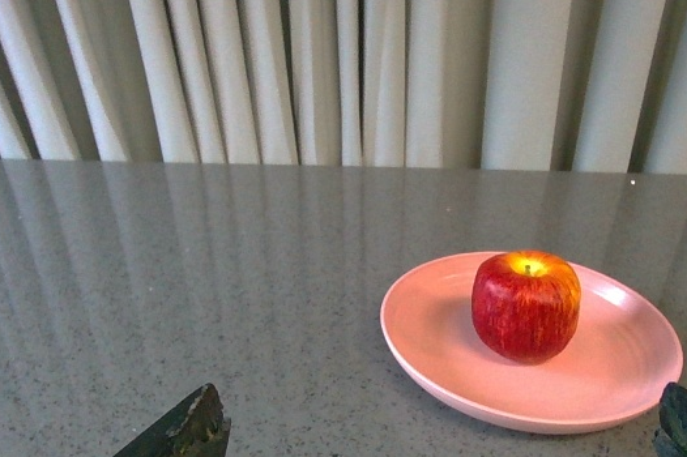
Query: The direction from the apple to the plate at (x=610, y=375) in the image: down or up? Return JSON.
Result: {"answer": "down"}
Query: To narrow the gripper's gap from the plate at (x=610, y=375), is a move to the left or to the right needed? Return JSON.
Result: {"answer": "right"}
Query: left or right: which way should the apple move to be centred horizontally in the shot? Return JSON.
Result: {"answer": "left"}
